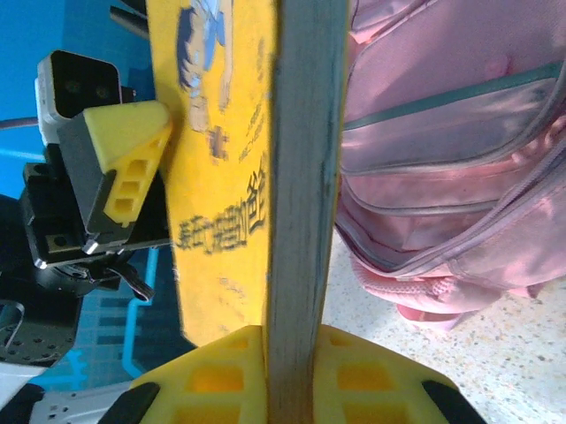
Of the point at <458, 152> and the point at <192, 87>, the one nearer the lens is the point at <192, 87>.
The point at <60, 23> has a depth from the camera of 0.609 m.
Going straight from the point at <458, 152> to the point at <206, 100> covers 0.175 m.
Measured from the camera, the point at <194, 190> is 0.158 m away.
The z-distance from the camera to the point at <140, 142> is 0.153 m.
